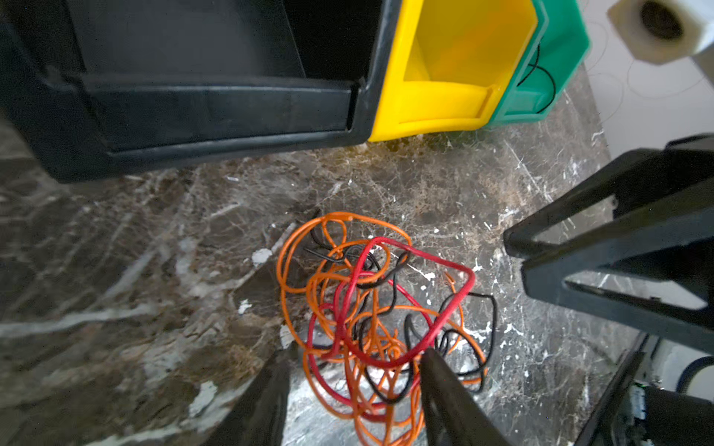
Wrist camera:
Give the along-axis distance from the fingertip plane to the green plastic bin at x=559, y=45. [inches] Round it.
9 inches
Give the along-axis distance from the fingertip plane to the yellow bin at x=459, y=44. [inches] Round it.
7 inches
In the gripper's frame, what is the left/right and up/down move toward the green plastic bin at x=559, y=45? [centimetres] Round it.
20 centimetres right; 12 centimetres up
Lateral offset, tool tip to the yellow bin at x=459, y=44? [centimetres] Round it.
8 centimetres right
